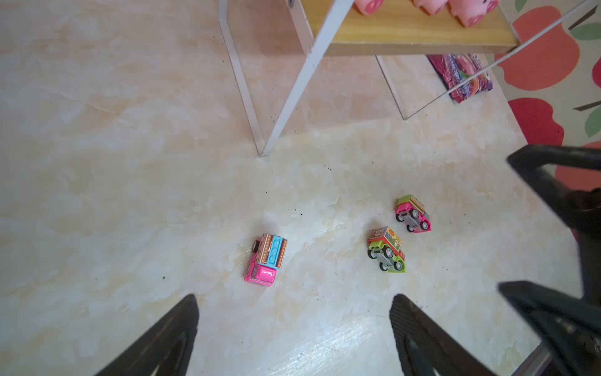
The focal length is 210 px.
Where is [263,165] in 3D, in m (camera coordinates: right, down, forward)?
(-0.042, -0.022, 0.271)

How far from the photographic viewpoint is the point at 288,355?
223 mm

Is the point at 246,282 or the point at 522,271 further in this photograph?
the point at 522,271

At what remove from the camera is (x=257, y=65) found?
0.309 metres

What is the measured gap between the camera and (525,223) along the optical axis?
1.427ft

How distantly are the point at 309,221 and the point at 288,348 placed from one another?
0.130 m

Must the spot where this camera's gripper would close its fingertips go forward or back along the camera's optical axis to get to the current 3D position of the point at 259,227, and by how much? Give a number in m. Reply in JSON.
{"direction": "forward", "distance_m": 0.154}

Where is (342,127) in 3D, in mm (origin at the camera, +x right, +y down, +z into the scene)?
(75, -83, 334)

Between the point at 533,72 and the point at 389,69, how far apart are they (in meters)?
0.458

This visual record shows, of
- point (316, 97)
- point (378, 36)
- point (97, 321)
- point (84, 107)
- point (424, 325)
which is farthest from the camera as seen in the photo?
point (316, 97)

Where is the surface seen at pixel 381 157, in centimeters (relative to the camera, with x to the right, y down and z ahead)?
(14.1, -4.0, 34.6)

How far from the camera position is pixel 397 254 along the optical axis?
0.272 m

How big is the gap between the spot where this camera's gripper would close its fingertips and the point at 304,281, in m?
0.166

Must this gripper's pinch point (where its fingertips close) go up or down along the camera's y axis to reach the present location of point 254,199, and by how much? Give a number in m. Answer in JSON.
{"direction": "up", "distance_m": 0.033}

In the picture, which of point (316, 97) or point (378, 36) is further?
point (316, 97)

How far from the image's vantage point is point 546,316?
0.091 meters

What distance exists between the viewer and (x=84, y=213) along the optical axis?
0.644 ft

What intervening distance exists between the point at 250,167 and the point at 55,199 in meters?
0.181

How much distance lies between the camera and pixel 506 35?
24.4 centimetres

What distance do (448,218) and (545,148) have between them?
0.283 metres

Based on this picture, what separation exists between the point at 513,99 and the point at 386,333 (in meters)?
0.711

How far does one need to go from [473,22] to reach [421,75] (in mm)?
272

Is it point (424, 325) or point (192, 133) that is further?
point (192, 133)

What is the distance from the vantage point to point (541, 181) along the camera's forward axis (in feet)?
0.422

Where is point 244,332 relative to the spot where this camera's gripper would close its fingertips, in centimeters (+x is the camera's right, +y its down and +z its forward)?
(-5.1, 9.2, 12.1)

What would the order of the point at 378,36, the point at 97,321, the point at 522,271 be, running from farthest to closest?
the point at 522,271, the point at 97,321, the point at 378,36

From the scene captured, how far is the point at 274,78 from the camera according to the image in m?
0.314
